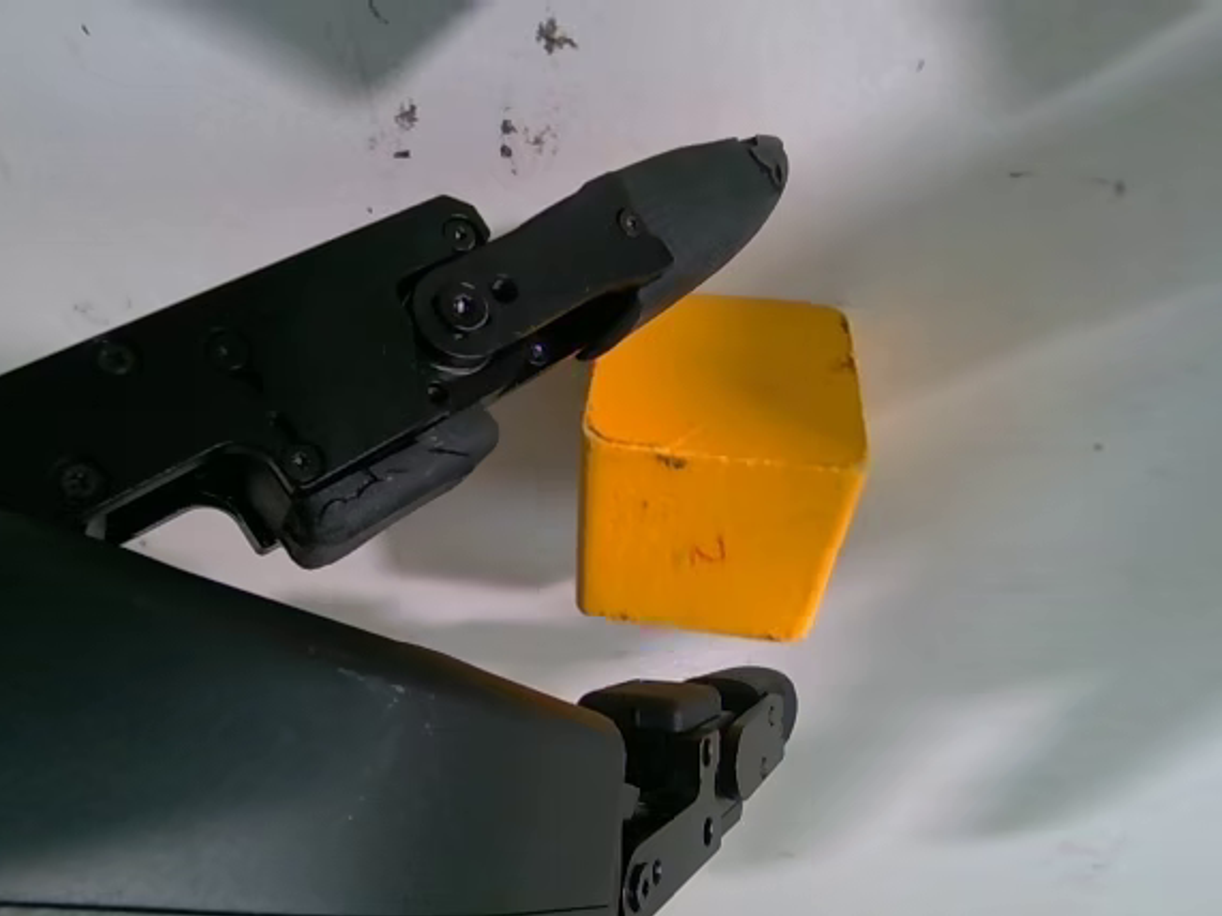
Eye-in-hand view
the yellow block at x=720, y=463 physical width (millimeters): 46
the yellow block at x=720, y=463 overall length (millimeters): 65
